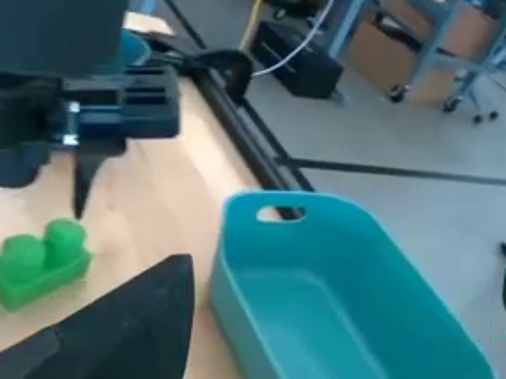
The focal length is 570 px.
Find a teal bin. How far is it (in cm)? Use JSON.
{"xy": [360, 358], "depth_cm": 43.9}
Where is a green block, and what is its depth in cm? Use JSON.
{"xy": [38, 264], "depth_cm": 35.3}
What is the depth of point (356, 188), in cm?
249.7
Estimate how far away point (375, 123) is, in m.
3.23
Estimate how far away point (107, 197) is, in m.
0.47
